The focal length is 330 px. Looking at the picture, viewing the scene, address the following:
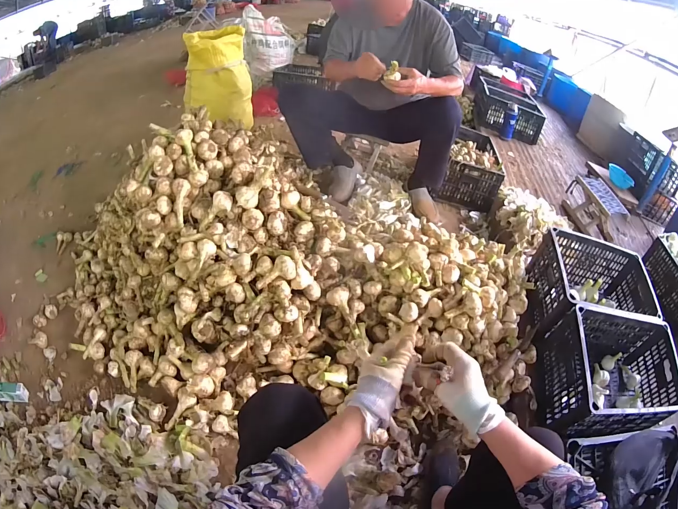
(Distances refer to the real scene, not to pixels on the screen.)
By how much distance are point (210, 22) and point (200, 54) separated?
6.585 feet

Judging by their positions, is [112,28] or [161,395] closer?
[161,395]

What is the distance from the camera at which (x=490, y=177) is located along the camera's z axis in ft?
4.020

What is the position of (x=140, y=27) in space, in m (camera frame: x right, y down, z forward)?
(-3.534, -3.987, 4.024)

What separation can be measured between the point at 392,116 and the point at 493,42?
478.2cm

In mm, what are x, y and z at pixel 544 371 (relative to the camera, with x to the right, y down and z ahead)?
(556, 322, 731)

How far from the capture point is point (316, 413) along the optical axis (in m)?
0.438

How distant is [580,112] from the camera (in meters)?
2.276

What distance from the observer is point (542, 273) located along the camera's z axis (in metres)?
0.869

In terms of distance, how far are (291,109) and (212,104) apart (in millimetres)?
459

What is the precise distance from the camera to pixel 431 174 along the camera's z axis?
1.207m

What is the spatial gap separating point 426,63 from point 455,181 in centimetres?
50.3

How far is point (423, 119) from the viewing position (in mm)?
1109

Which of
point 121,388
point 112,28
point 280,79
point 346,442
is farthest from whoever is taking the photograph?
point 112,28

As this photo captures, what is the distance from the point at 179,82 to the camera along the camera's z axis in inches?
82.34

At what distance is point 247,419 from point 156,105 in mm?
2196

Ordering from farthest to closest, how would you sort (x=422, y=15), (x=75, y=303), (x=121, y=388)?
(x=422, y=15) → (x=75, y=303) → (x=121, y=388)

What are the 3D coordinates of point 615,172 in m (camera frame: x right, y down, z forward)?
(1.582, -0.449, 1.344)

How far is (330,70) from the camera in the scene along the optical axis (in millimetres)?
999

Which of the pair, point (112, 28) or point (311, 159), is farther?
point (112, 28)

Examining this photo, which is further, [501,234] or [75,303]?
[501,234]

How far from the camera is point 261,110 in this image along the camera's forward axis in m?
1.777

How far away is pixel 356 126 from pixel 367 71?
37.4 centimetres
